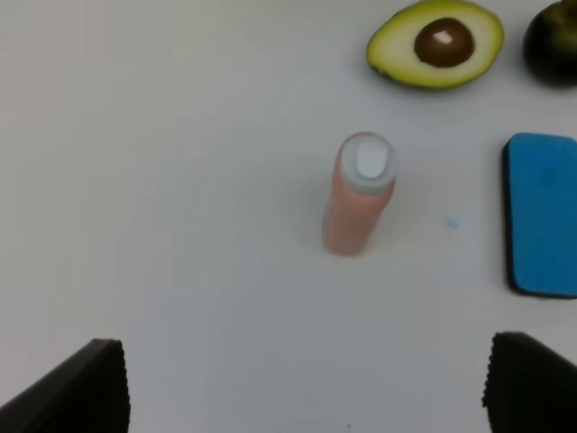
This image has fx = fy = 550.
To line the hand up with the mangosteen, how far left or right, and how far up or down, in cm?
right: 18.0 and up: 4.0
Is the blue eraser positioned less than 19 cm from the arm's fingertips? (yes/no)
No
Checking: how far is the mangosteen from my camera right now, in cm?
38.3
